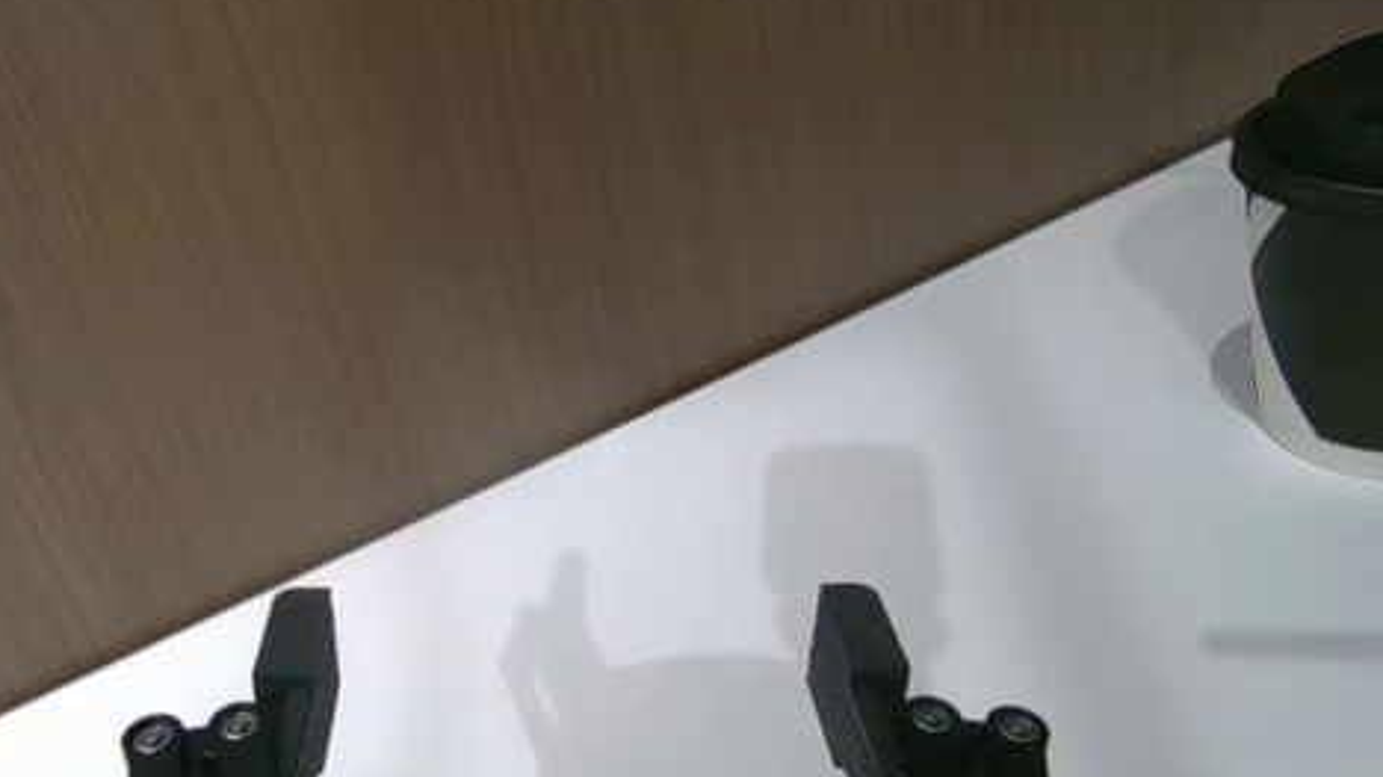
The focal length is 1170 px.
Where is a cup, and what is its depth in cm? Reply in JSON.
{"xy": [1378, 249], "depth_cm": 29.2}
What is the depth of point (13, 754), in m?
0.34
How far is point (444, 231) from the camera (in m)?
0.37
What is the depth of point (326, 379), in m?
0.37
